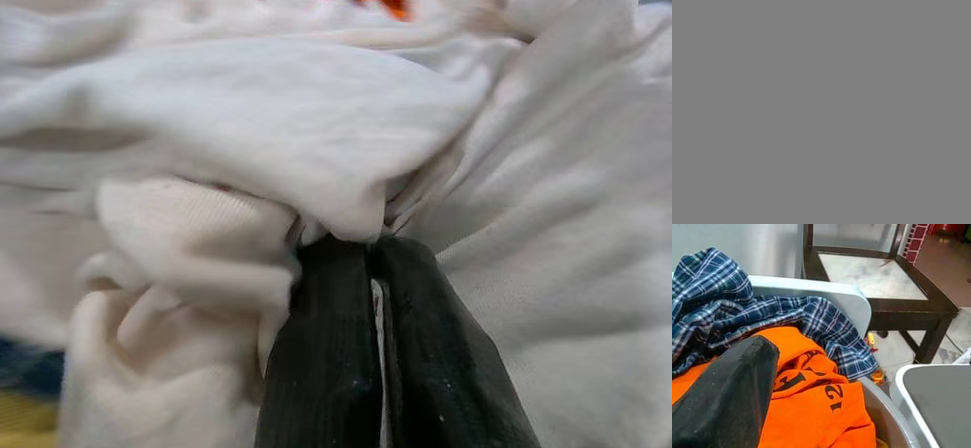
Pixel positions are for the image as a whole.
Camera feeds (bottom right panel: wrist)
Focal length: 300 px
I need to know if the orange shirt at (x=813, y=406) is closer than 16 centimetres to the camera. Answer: no
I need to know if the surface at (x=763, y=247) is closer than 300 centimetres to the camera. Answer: yes
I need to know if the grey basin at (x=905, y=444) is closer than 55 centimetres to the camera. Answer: yes
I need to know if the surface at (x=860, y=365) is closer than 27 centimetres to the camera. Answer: no
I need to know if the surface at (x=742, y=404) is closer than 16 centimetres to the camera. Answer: yes
